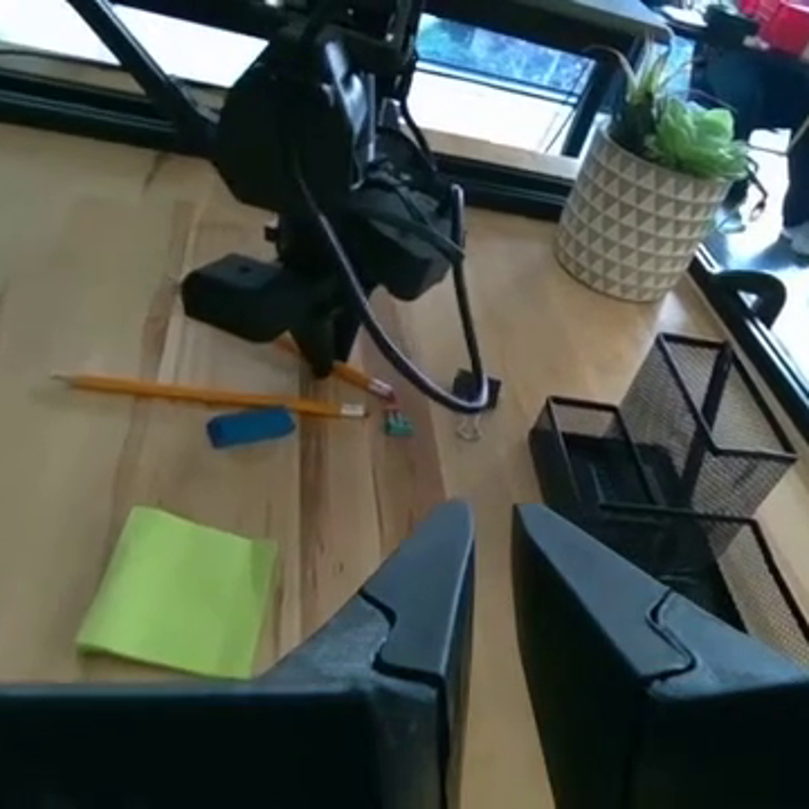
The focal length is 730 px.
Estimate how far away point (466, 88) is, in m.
3.29
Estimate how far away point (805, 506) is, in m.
0.52
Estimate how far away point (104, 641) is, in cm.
31.0
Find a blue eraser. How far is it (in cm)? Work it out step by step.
Pixel: (255, 425)
Endpoints: (210, 433), (292, 420)
Size in pixels = √((292 − 210)² + (433 − 420)²) = 83 px
Actual size ≈ 4.8 cm
Distance from the camera = focal length × actual size ÷ size in pixels = 730 × 4.8 ÷ 83 = 42.2 cm
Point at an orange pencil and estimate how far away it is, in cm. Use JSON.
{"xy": [86, 380], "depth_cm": 42.5}
